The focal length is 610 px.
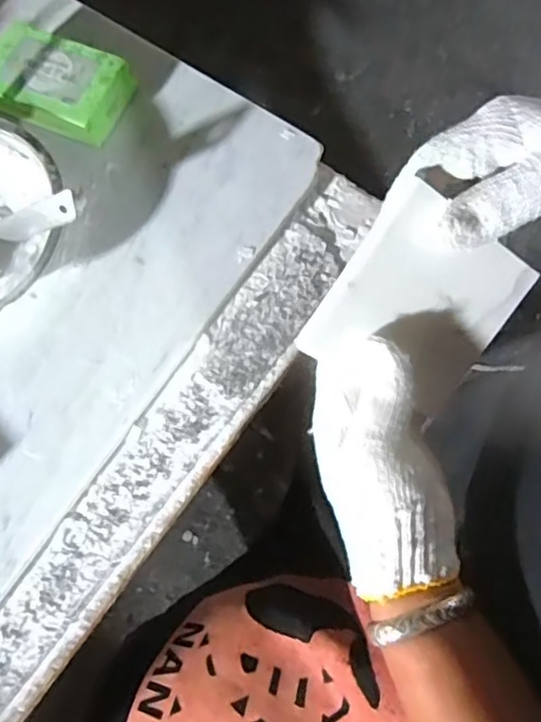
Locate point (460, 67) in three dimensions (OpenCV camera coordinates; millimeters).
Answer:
(470, -729, 1419)

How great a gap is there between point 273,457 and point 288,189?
0.798 m

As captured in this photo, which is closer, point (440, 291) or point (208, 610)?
point (440, 291)

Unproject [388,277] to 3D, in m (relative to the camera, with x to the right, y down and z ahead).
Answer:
(0.059, -0.042, 0.297)

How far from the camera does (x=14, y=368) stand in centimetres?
40.3

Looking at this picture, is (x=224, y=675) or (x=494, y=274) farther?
(x=224, y=675)

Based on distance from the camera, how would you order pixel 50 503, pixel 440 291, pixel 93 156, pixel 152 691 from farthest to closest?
pixel 152 691
pixel 93 156
pixel 50 503
pixel 440 291

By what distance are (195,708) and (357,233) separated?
0.355 m

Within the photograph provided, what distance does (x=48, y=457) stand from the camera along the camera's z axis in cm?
39.4

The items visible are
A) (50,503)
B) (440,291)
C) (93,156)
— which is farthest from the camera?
(93,156)

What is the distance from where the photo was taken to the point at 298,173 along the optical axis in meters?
0.419

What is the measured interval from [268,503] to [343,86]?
966 millimetres

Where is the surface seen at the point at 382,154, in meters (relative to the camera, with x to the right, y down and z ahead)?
(0.262, -0.482, 1.363)

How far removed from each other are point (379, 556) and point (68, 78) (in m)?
0.369

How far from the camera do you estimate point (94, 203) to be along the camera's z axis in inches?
16.71

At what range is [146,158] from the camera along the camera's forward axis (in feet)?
1.415

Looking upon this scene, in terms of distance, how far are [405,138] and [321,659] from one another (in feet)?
3.996

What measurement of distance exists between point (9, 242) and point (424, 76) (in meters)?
1.321

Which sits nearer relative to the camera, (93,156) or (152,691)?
(93,156)

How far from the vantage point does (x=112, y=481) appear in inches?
15.52

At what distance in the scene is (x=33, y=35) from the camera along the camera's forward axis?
42.6 centimetres

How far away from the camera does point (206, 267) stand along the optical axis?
410 mm

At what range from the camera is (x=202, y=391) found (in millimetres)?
401
